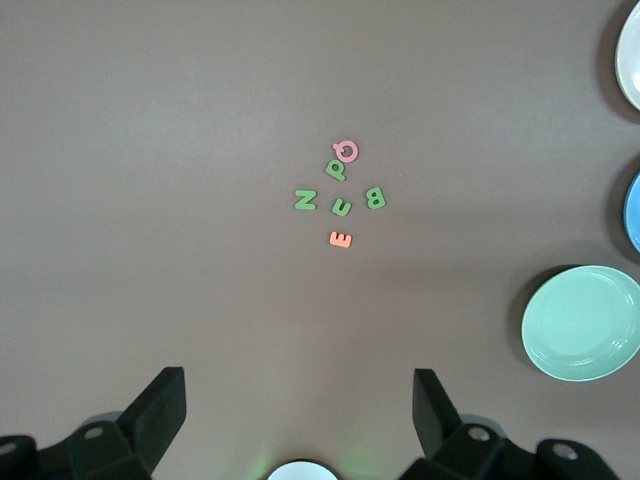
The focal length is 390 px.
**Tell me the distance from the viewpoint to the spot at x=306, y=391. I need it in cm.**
68.2 centimeters.

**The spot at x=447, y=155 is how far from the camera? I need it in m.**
0.594 meters.

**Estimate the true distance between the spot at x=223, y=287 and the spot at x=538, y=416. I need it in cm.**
59.5 centimeters.

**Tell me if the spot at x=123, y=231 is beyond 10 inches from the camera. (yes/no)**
Yes.

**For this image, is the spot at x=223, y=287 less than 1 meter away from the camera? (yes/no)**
Yes.

